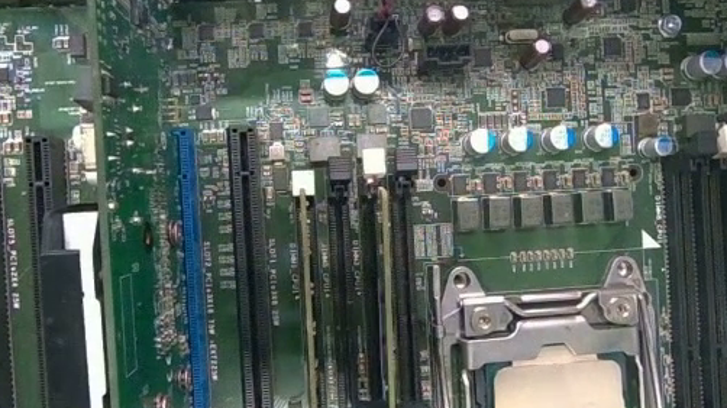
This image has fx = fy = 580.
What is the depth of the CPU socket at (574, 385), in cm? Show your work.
Physical size ≈ 7.5 cm
Opposite edges: (436, 394), (660, 380)
Size in the image = √((660 - 436)² + (394 - 380)²) = 224 px
Distance = focal length · physical size / size in the image = 580 · 7.5 / 224 = 19.4 cm
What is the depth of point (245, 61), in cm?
18.4
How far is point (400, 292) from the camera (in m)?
0.18
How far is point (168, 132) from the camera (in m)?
0.16
